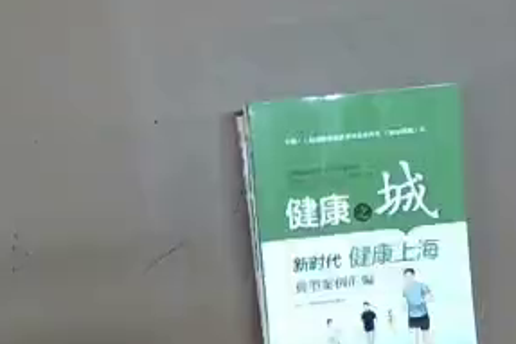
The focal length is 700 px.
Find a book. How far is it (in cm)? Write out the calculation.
Position in the image: (353, 177)
Edge pixels: (255, 249), (466, 228)
Span in pixels = sqrt((466 - 255)^2 + (249 - 228)^2) = 212 px
Real span ≈ 17.5 cm
Distance from the camera = focal length * real span / span in pixels = 700 * 17.5 / 212 = 57.8 cm
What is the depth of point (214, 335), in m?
0.61
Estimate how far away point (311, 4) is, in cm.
59.7
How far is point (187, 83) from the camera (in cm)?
59.5
